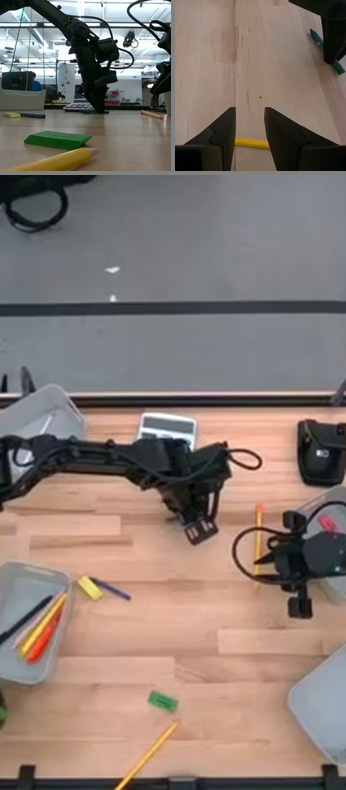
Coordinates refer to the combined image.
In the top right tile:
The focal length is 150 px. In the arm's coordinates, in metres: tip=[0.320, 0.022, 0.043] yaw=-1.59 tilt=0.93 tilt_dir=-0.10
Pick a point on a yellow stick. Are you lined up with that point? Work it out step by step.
Yellow stick: pixel (250, 141)
Going straight down, the gripper lands at: (243, 134)
Error right in the image ≈ 0.007 m
Error up in the image ≈ -0.007 m
Image right, in the arm's axes = (cos(yaw), sin(yaw)) = (cos(-1.59), sin(-1.59)) = (-0.019, -1.000)
Image up, in the arm's axes = (-sin(yaw), cos(yaw)) = (1.000, -0.019)
Move = error right × image right + error up × image up = 0.007 × (-0.019, -1.000) + (-0.007) × (1.000, -0.019) = (-0.007, -0.007) m
Goal = tip + move = (0.320, 0.022) + (-0.007, -0.007) = (0.313, 0.015) m
Distance to move = √((-0.007)² + (-0.007)²) = 0.010 m
Lined up (within 0.02 m)? 0.010 < 0.02, so yes
